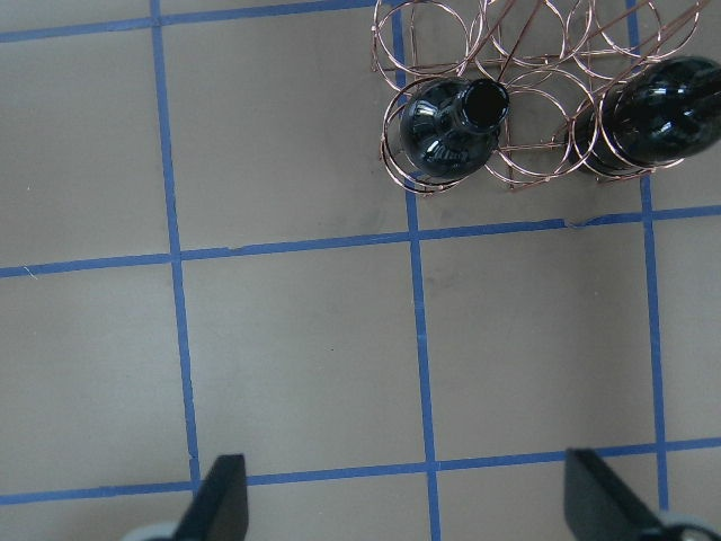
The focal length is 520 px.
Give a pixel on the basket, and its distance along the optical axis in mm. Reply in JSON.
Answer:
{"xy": [507, 68], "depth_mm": 523}

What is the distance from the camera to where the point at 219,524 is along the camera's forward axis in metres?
0.119

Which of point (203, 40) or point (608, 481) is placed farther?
point (203, 40)

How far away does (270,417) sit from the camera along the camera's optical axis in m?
0.539

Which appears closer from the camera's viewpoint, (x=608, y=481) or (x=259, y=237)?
(x=608, y=481)

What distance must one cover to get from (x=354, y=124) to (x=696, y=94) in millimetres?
295

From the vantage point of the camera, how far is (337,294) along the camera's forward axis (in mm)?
534

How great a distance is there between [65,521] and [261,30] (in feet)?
1.790

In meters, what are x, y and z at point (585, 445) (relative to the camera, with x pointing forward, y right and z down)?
(0.537, 0.228, 0.180)

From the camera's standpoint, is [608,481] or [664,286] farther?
[664,286]

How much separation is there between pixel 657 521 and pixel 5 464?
0.634 metres

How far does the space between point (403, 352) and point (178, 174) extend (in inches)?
11.47

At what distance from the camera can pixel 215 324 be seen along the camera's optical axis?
1.759ft

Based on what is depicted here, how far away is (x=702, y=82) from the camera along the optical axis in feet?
1.126

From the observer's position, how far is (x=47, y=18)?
1.721 ft

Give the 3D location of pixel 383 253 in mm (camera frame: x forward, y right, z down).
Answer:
(531, 21, -18)

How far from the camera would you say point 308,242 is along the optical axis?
53.2 centimetres

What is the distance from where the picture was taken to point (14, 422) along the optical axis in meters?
0.543
